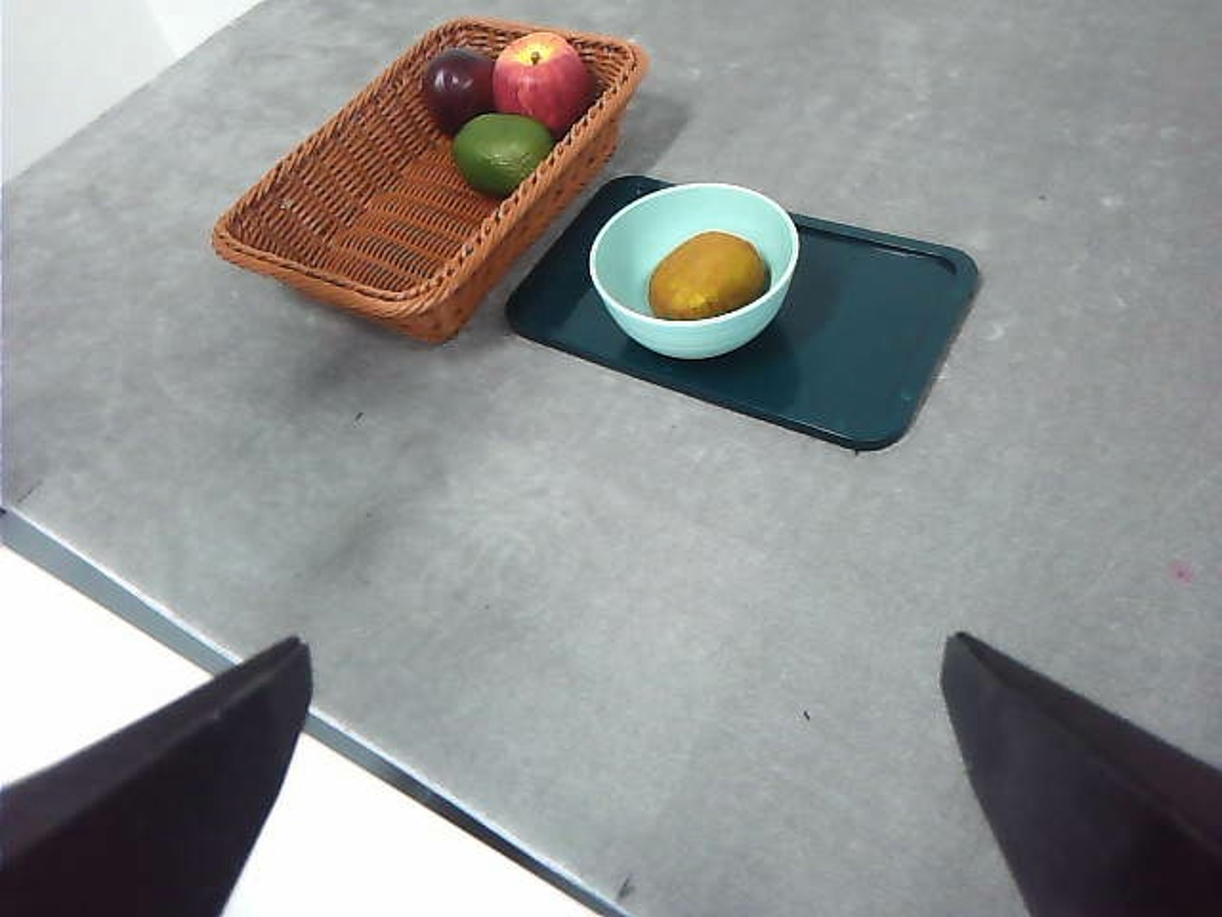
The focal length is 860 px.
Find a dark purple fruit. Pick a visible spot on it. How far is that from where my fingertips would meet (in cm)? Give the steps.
Where the fingertips would meet: at (633, 663), depth ≈ 12.3 cm
Dark purple fruit: at (461, 81), depth ≈ 62.3 cm
Ahead = object depth - fingertip depth = 62.3 - 12.3 = 50.0 cm
Right of the fingertips ≈ -12.0 cm
Down from the fingertips ≈ -30.0 cm
Distance = √(ahead² + right² + down²) = √(50.0² + (-12.0)² + (-30.0)²) = 59.5 cm
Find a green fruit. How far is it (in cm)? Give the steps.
Position in the image: (501, 151)
Edges: (466, 181), (529, 118)
Size in the image = √((529 - 466)² + (181 - 118)²) = 89 px
Real size ≈ 6.2 cm
Depth = focal length · real size / size in the image = 860 · 6.2 / 89 = 59.9 cm
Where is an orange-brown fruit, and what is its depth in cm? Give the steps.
Position in the image: (707, 277)
Edges: (649, 306), (757, 252)
Size in the image = √((757 - 649)² + (306 - 252)²) = 121 px
Real size ≈ 7.0 cm
Depth = focal length · real size / size in the image = 860 · 7.0 / 121 = 49.8 cm
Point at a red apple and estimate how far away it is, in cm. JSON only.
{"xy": [545, 79], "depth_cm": 59.5}
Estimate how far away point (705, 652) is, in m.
0.413
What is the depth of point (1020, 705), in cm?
10.1
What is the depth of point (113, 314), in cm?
62.9
